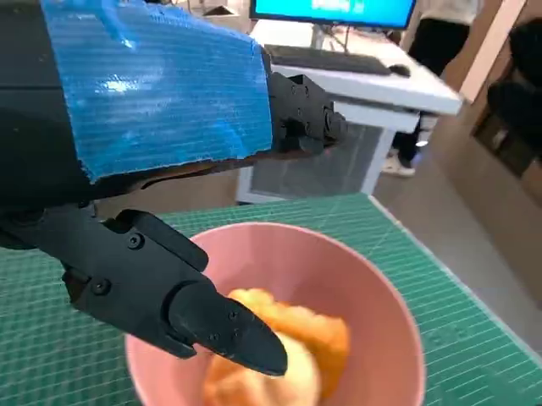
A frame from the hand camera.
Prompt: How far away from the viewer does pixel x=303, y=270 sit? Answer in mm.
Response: Around 332 millimeters.

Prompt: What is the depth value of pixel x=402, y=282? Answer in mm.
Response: Around 407 millimeters.

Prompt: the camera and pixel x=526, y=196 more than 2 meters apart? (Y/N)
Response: Y.

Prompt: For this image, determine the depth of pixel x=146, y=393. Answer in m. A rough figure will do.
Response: Around 0.17 meters.

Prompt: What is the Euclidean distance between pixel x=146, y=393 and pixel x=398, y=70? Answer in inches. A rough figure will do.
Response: Around 46 inches.

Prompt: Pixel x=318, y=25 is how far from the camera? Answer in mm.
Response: Around 1075 millimeters.

